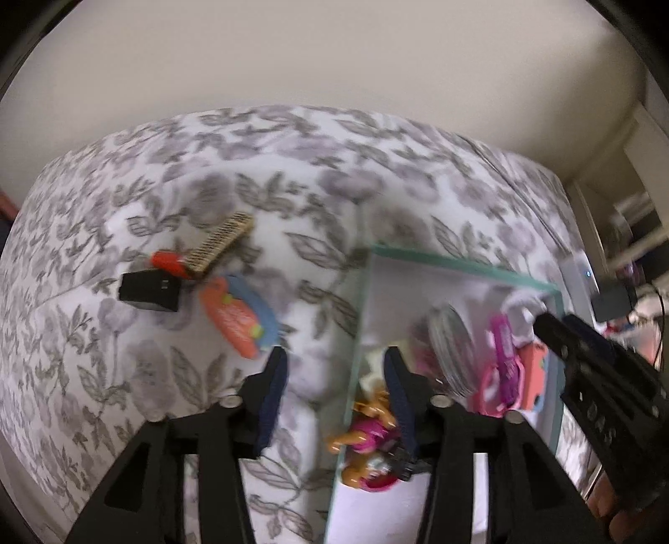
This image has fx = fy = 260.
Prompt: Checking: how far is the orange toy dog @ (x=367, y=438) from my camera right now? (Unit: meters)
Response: 0.151 m or so.

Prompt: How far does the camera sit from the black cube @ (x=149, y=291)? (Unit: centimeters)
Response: 17.2 cm.

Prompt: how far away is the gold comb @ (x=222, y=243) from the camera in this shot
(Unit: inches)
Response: Estimated at 8.1 in.

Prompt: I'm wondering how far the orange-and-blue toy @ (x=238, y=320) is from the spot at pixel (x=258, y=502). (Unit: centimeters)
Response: I'd say 16.4 cm.

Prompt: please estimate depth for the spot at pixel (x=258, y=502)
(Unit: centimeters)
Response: Approximately 15.8 cm.

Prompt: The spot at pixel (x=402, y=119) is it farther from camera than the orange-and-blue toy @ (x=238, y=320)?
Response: Yes.

